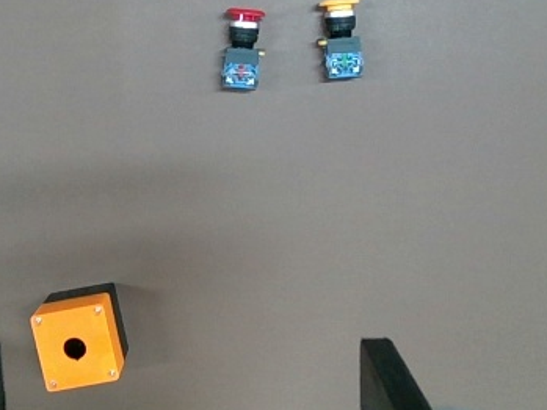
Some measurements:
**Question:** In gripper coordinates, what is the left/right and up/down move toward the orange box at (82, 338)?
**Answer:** 11.7 cm to the left and 18.4 cm down.

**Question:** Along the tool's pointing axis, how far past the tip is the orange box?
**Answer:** 39.1 cm.

